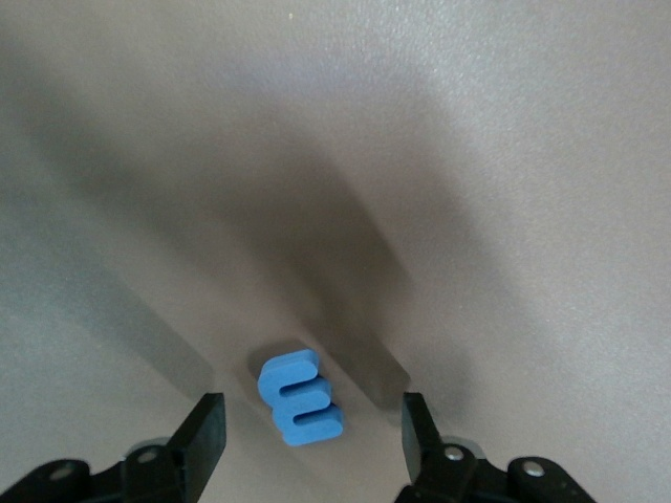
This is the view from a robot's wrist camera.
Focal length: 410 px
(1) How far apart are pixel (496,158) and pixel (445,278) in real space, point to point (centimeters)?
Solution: They're about 4.1 centimeters apart.
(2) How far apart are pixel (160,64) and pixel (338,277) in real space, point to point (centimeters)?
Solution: They're about 8.3 centimeters apart.
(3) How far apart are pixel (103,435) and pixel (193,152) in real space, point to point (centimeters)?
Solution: They're about 12.8 centimeters apart.
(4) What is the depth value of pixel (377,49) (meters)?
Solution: Somewhere near 0.112 meters.
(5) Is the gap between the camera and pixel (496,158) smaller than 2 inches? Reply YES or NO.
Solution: NO.
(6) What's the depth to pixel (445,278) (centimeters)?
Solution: It's roughly 13.6 centimeters from the lens.
